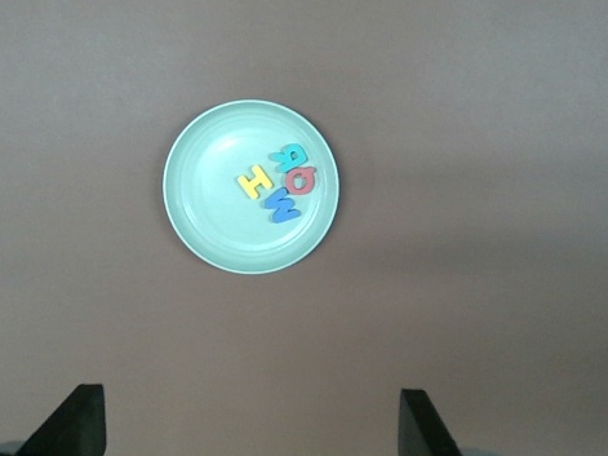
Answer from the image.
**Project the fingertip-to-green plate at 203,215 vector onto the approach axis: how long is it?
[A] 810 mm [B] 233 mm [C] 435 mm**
C

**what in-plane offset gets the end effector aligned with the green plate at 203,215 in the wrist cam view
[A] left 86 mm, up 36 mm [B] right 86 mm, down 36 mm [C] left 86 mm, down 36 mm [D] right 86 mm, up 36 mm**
A

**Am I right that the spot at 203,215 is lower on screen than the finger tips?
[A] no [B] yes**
A

